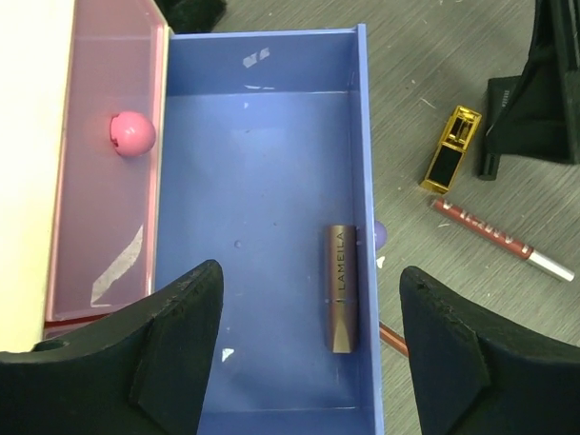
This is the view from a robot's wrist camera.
Query: What is the distance between the camera and the pink drawer seen at <101, 230>? Measure in millimeters. Answer in a sentence.
Result: The camera sees the pink drawer seen at <101, 230> at a depth of 162 millimeters.
Query: What is the distance between the camera and the spot at pixel <125, 427>? Measure in millimeters. Answer in a sentence.
Result: The camera sees the spot at pixel <125, 427> at a depth of 74 millimeters.
Query: What is the distance between the camera and the spot at pixel <190, 136>? Measure in millimeters. Answer in a sentence.
Result: The camera sees the spot at pixel <190, 136> at a depth of 295 millimeters.
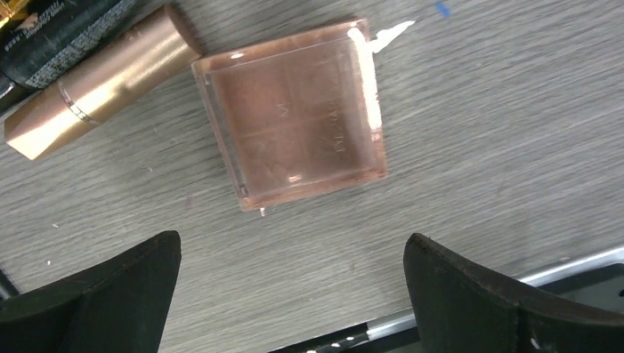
Query: What is the distance between the camera and the gold tube seen at <102, 82>? Measure in millimeters. Answer in a sentence.
Result: The camera sees the gold tube seen at <102, 82> at a depth of 134 millimeters.
Query: What is the distance between the camera and the pink square compact seen at <291, 112>? Measure in millimeters. Answer in a sentence.
Result: The camera sees the pink square compact seen at <291, 112> at a depth of 156 millimeters.
Query: What is the distance between the camera and the black tube seen at <58, 44>? Measure in millimeters. Answer in a sentence.
Result: The camera sees the black tube seen at <58, 44> at a depth of 126 millimeters.
